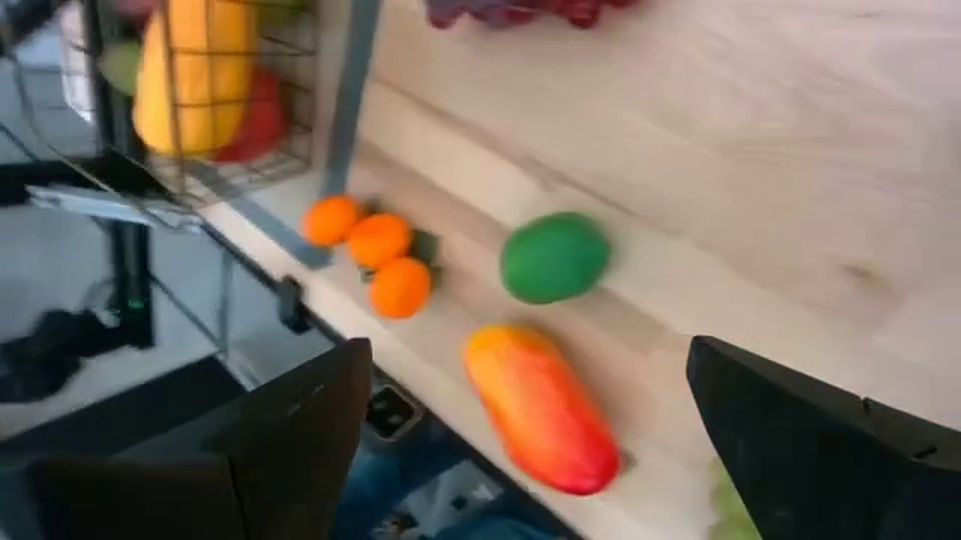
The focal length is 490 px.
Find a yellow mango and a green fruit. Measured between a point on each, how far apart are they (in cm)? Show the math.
Yellow mango: pixel (212, 45), depth ~ 27.7 cm
Green fruit: pixel (556, 254), depth ~ 25.2 cm
Difference across the image ~ 22.9 cm
Depth difference = 27.7 - 25.2 = 2.5 cm
Straight-line distance = sqrt(difference across the image**2 + depth difference**2) = sqrt(22.9**2 + 2.5**2) = 23.0 cm
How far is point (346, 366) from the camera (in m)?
0.089
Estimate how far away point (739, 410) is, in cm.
8.7
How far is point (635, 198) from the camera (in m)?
0.259
